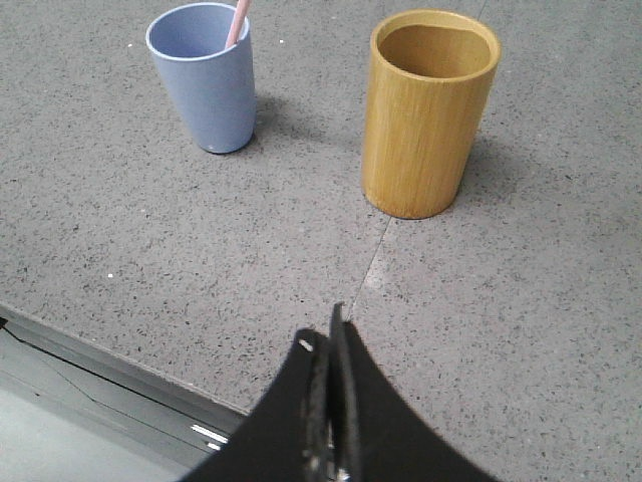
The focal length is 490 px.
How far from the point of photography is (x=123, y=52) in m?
0.550

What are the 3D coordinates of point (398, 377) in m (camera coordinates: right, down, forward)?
(0.052, 0.095, 0.320)

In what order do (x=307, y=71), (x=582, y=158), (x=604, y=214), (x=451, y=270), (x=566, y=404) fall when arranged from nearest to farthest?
1. (x=566, y=404)
2. (x=451, y=270)
3. (x=604, y=214)
4. (x=582, y=158)
5. (x=307, y=71)

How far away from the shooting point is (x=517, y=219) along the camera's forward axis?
1.295ft

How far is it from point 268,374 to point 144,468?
0.888 metres

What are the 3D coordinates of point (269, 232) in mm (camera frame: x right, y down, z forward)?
(-39, 3, 394)

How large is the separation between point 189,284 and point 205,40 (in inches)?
8.16

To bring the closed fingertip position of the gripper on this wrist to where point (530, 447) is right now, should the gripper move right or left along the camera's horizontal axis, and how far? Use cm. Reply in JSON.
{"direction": "right", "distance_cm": 12.2}

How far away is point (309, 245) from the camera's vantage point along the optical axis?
385mm

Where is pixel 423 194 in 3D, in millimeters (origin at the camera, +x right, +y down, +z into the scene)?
(80, -26, 372)

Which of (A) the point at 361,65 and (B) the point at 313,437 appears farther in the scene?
(A) the point at 361,65

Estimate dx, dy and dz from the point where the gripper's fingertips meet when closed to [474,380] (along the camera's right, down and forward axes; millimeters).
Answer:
(97, 64, 201)

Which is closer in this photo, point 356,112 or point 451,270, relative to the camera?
point 451,270

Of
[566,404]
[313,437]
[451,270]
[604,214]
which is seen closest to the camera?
[313,437]

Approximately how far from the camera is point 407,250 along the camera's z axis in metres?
0.379

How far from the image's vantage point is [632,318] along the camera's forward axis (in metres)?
0.340

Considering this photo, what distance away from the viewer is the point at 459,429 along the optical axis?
30.0cm

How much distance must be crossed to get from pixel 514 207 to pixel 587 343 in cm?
12.0

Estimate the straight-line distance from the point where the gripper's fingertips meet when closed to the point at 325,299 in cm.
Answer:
24.0

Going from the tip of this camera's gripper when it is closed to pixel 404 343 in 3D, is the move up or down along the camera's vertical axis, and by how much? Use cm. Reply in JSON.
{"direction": "down", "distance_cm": 4.5}

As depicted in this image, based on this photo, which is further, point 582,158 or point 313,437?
point 582,158

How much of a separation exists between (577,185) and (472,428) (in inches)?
9.04

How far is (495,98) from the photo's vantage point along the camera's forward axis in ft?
1.590

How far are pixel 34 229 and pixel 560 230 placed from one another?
418 millimetres

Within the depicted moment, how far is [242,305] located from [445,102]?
0.194m

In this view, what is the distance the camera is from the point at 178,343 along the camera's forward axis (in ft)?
1.112

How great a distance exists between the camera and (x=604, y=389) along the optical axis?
1.024 feet
